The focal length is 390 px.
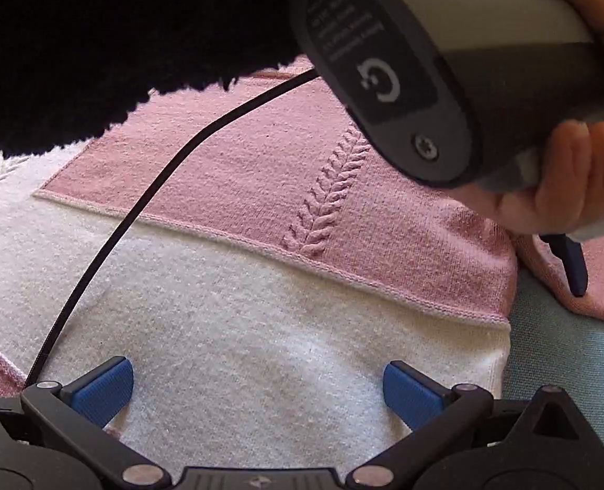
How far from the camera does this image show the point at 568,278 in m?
0.176

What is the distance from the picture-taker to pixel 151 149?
23.7 centimetres

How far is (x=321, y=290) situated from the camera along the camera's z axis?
0.560 feet

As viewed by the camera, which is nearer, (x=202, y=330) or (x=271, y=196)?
(x=202, y=330)

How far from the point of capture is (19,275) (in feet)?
0.530

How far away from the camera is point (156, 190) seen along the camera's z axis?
20.5 centimetres

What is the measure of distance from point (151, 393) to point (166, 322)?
0.032 metres

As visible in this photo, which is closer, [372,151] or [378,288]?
[378,288]

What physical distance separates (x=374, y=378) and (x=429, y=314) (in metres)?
0.041

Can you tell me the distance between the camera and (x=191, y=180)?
0.215 meters

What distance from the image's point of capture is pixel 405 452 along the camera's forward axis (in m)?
0.063

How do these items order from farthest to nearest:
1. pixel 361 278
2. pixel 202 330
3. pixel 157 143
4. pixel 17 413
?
pixel 157 143
pixel 361 278
pixel 202 330
pixel 17 413

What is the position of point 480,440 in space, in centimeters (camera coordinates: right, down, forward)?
(4.5, 4.7, 8.0)

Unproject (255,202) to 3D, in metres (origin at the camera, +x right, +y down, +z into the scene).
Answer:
(-0.024, -0.023, 0.205)

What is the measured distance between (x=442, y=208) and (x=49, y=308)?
0.690 feet

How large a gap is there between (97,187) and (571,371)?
28.3cm

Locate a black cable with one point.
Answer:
(118, 236)

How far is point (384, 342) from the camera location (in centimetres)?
15.6
